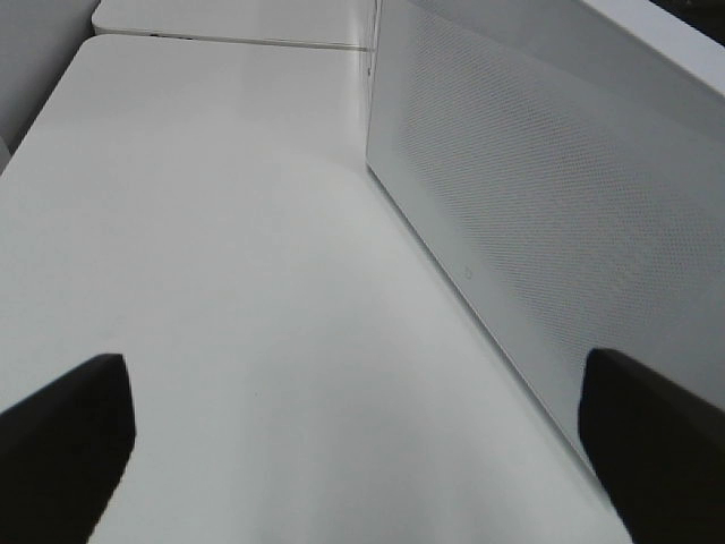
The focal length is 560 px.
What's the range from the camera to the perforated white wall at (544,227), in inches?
12
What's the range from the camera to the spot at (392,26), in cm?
41
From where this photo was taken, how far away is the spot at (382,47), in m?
0.43
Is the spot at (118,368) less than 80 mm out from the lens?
no
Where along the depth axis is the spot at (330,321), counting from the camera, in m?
0.41
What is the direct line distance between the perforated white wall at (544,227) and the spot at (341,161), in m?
0.26
